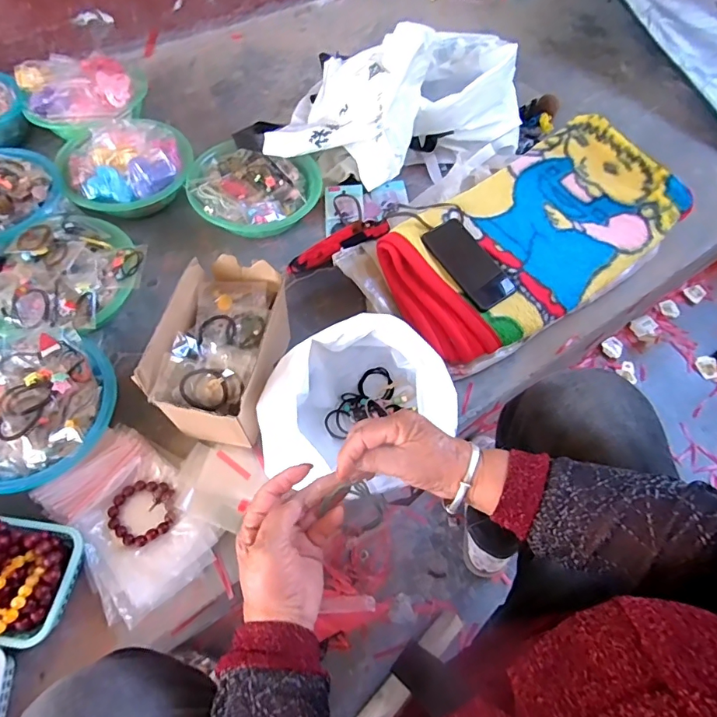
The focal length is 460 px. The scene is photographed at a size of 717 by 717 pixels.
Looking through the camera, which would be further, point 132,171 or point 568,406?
point 132,171

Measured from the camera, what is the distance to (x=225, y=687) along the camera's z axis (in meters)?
0.324

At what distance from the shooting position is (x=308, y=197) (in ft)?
2.853

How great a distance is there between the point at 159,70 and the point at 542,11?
1.250 metres

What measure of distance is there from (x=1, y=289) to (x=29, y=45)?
0.699 m

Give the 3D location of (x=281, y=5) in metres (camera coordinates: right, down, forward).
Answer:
(-0.214, -0.975, 1.264)

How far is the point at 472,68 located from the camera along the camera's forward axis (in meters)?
0.961

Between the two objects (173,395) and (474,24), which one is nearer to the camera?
(173,395)

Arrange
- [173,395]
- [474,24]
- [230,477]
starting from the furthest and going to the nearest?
[474,24], [230,477], [173,395]

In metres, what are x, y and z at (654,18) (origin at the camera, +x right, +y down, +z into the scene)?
(0.752, -0.865, 1.162)

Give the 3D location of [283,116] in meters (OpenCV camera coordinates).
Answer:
(-0.176, -0.567, 1.071)

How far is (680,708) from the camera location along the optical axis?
0.683 feet

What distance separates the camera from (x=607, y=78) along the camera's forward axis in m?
1.319

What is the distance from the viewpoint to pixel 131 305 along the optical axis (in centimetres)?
77.5

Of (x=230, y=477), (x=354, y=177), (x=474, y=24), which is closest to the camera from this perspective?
(x=230, y=477)

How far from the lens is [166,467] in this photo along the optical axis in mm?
640

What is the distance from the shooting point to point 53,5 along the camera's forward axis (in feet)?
3.235

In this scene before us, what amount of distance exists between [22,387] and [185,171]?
1.563 ft

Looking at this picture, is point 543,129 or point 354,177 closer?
point 354,177

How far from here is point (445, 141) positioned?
0.960m

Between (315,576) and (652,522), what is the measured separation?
265mm

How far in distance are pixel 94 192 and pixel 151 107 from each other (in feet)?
1.169

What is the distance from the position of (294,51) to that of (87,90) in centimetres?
57.1
